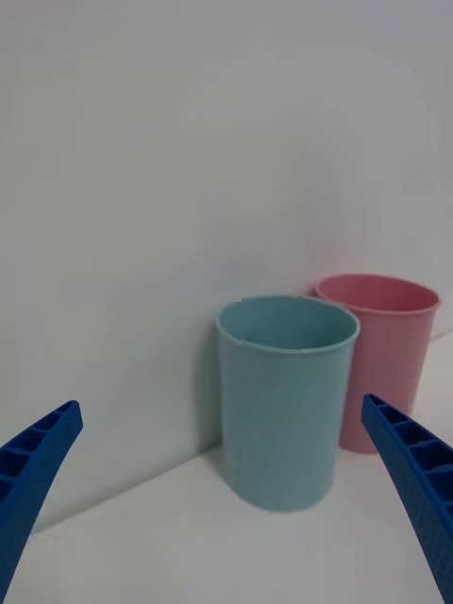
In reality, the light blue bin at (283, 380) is 14.1 cm wide.
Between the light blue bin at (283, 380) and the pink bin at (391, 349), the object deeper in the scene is the pink bin.
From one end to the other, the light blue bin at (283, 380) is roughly 26.5 cm.
